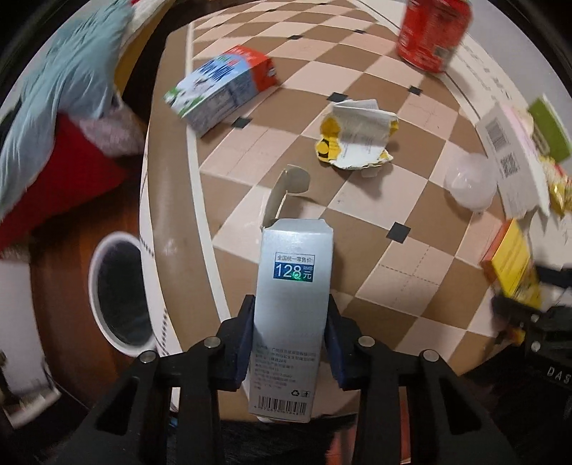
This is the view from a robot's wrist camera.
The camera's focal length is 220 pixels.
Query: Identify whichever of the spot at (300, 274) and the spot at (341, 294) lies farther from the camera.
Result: The spot at (341, 294).
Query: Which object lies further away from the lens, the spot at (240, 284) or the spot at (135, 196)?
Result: The spot at (135, 196).
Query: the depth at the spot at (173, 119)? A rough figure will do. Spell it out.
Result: Sixteen centimetres.
